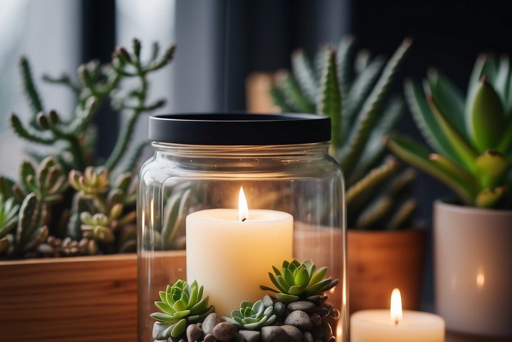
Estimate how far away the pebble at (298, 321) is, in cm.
70.6
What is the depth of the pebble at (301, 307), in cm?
71.9
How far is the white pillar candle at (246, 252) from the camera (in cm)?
74.1
